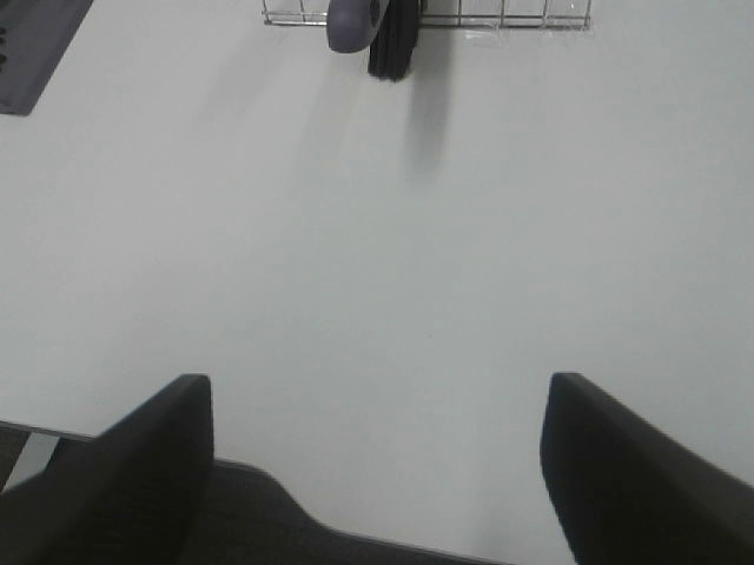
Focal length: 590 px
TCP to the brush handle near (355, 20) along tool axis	0.26 meters
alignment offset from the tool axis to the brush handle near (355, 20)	Left by 0.01 meters, up by 0.08 meters
